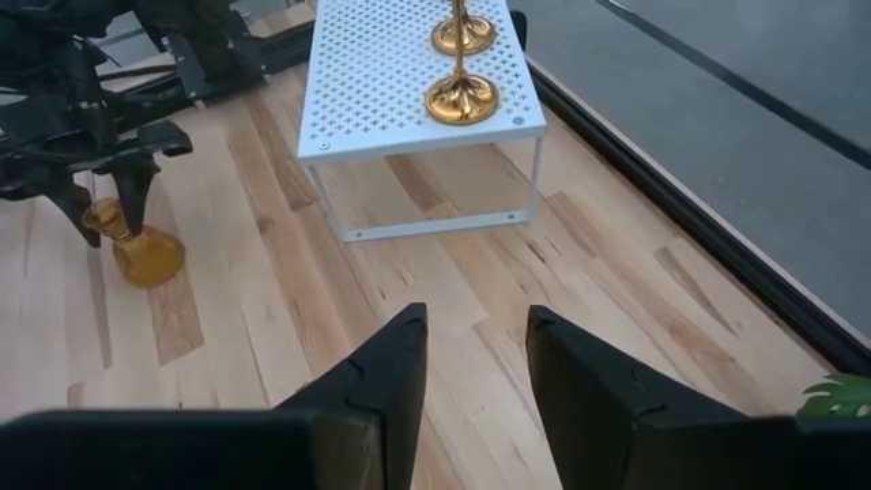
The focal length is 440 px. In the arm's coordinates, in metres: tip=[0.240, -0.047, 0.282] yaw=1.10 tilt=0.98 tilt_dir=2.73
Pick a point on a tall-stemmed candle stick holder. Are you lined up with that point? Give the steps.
Tall-stemmed candle stick holder: pixel (460, 101)
Where the gripper would land if it went straight down: (484, 486)
Gap right in the picture ≈ -0.002 m
Gap up in the picture ≈ 0.281 m
Picture right, in the arm's axes = (cos(yaw), sin(yaw)) = (cos(1.10), sin(1.10)) = (0.454, 0.891)
Picture up, in the arm's axes = (-sin(yaw), cos(yaw)) = (-0.891, 0.454)
Move = gap right × picture right + gap up × picture up = -0.002 × (0.454, 0.891) + 0.281 × (-0.891, 0.454) = (-0.251, 0.126) m
Target = tip + move = (0.240, -0.047) + (-0.251, 0.126) = (-0.011, 0.079) m
Length of the move = √((-0.251)² + 0.126²) = 0.281 m
Lined up (within 0.02 m)? 0.281 ≥ 0.02, so no
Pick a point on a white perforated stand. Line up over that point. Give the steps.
White perforated stand: pixel (376, 66)
Where the gripper would land if it went straight down: (484, 486)
Gap right in the picture ≈ -0.085 m
Gap up in the picture ≈ 0.363 m
Picture right, in the arm's axes = (cos(yaw), sin(yaw)) = (cos(1.10), sin(1.10)) = (0.454, 0.891)
Picture up, in the arm's axes = (-sin(yaw), cos(yaw)) = (-0.891, 0.454)
Move = gap right × picture right + gap up × picture up = -0.085 × (0.454, 0.891) + 0.363 × (-0.891, 0.454) = (-0.362, 0.089) m
Target = tip + move = (0.240, -0.047) + (-0.362, 0.089) = (-0.122, 0.042) m
Length of the move = √((-0.362)² + 0.089²) = 0.373 m
Already lined up (within 0.02 m)? 0.373 ≥ 0.02, so no
